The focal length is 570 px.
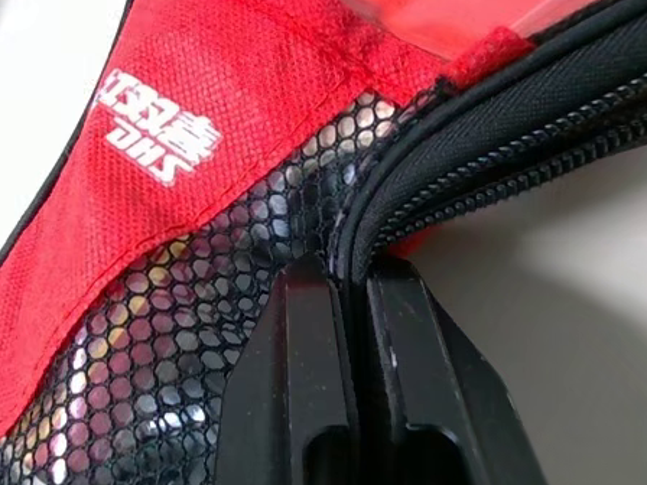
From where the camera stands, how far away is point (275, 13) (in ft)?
0.346

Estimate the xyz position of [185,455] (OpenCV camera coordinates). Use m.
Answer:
(-0.022, 0.034, 0.092)

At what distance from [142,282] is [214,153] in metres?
0.027

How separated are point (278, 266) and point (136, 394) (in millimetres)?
32

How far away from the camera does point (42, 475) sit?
9.7cm

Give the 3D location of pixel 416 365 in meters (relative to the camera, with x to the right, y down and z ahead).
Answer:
(0.011, 0.014, 0.067)

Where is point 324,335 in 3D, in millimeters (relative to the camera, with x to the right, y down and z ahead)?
(0, 11, 70)

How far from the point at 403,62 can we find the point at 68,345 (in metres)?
0.079

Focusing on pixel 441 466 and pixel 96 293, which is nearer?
pixel 441 466

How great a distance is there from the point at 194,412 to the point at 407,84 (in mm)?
65

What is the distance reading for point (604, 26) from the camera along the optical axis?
68mm

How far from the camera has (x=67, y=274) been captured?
0.106 m

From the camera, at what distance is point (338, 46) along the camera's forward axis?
0.101 m

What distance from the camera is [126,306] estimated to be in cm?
9.9

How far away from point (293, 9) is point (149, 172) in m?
0.041

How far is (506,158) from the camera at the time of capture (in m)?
0.075

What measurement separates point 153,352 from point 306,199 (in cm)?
3.7

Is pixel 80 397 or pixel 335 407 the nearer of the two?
pixel 335 407

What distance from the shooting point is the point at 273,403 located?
0.208ft

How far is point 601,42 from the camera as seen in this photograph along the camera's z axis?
0.068 m
